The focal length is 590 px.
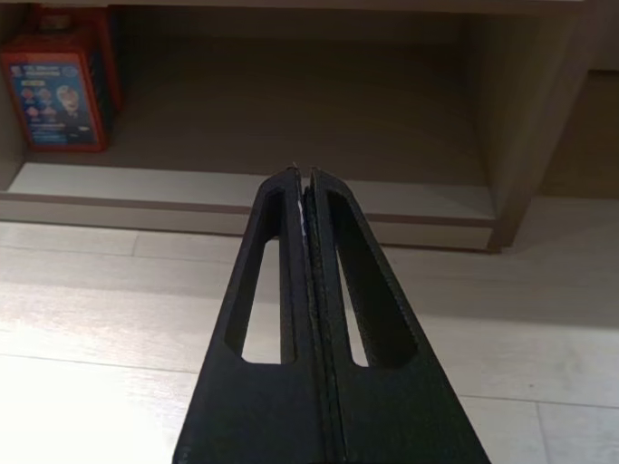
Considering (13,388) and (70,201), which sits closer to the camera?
(13,388)

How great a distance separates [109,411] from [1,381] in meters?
0.163

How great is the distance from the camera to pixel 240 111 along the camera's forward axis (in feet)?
3.484

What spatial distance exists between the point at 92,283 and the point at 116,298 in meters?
0.052

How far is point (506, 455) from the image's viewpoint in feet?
2.478

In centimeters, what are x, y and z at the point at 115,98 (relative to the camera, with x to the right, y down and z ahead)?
(-34.7, -24.1, 102.2)

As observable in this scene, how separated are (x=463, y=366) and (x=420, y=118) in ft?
1.468

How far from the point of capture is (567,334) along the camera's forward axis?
0.879m

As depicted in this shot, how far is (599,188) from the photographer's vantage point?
1068 mm

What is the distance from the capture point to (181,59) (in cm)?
116.1

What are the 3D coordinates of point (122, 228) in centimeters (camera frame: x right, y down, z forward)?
(-31.2, -0.6, 96.3)

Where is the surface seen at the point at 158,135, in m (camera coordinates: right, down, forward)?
(-0.266, -0.171, 1.013)

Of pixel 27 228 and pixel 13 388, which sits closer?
pixel 13 388

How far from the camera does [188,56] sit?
3.824 feet

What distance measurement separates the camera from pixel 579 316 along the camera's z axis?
898 millimetres

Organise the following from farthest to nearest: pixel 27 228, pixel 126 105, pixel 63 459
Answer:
pixel 126 105 → pixel 27 228 → pixel 63 459

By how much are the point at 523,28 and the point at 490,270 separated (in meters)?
0.359

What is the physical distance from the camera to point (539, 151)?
32.03 inches

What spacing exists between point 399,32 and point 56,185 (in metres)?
0.735

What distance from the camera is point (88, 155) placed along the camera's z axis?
0.977 m

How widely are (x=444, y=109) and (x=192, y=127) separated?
45.2cm

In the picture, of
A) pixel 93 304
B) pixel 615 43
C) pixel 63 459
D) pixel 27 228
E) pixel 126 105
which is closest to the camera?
pixel 63 459

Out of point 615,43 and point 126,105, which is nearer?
point 126,105
